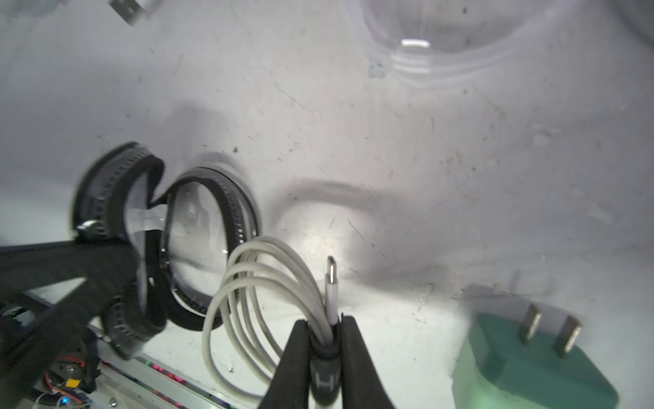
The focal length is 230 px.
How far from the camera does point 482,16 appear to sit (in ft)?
0.30

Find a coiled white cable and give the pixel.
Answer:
(248, 283)

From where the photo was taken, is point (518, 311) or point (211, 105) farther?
point (211, 105)

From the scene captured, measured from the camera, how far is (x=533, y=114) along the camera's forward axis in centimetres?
9.3

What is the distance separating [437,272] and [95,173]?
0.16 m

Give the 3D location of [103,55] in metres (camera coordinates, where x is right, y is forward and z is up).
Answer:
(-0.153, 0.159, 0.094)

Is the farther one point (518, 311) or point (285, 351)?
point (518, 311)

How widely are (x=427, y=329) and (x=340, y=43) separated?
5.64 inches

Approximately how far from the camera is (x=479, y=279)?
0.364 feet

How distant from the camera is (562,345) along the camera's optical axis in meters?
0.09

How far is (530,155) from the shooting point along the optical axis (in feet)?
0.31

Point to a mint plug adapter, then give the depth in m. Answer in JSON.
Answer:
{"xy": [524, 361], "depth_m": 0.091}

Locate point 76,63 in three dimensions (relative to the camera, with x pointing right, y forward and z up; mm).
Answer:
(-183, 169, 94)

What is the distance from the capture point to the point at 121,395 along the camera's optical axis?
239mm

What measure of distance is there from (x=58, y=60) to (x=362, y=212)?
0.831 feet

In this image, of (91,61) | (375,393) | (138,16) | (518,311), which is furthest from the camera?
(91,61)

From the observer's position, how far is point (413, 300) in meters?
0.12

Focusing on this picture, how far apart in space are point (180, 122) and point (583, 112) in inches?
7.99

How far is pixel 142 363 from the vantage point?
0.22m
